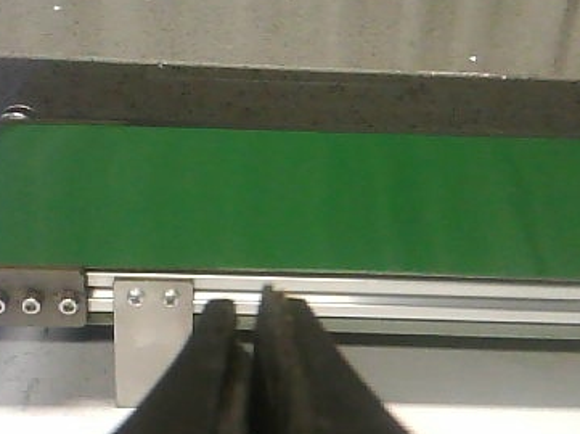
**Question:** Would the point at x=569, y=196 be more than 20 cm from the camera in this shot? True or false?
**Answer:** true

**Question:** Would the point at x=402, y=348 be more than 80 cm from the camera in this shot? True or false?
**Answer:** false

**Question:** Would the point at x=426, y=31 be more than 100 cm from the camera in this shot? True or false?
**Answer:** false

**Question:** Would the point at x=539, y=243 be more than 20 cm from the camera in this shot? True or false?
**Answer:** true

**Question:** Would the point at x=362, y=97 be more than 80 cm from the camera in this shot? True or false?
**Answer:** false

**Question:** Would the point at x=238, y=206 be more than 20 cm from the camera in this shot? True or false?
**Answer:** true

